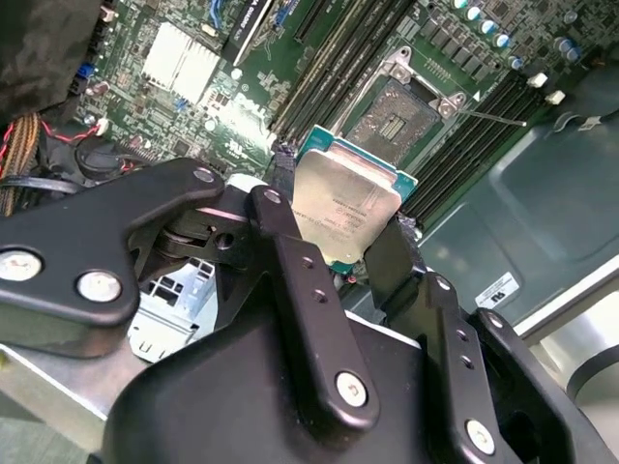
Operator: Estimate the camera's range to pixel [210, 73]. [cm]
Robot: 28.4 cm
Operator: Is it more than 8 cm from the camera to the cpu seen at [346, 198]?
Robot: yes
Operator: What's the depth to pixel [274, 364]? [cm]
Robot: 6.7 cm
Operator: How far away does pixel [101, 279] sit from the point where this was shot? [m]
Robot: 0.063 m
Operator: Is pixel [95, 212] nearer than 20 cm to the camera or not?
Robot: yes
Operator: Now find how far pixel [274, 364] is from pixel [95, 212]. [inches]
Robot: 1.8 in
